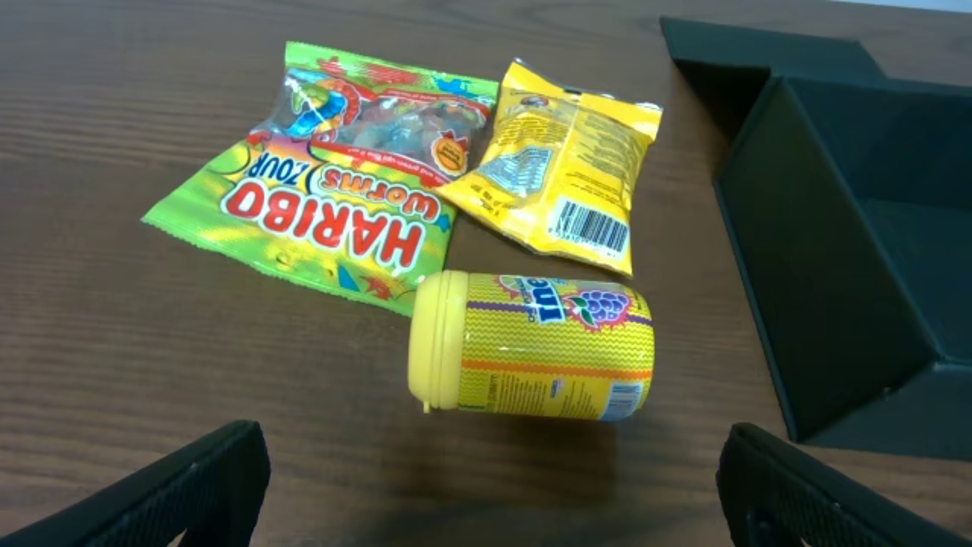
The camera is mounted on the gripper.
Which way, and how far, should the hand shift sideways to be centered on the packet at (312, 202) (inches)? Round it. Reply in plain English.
To line the gripper up with the packet at (312, 202), it needs to move 4 inches to the left.
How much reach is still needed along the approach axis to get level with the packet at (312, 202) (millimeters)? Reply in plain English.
In the gripper's forward direction, the gap from the tips to the packet at (312, 202) measures 181 millimeters.
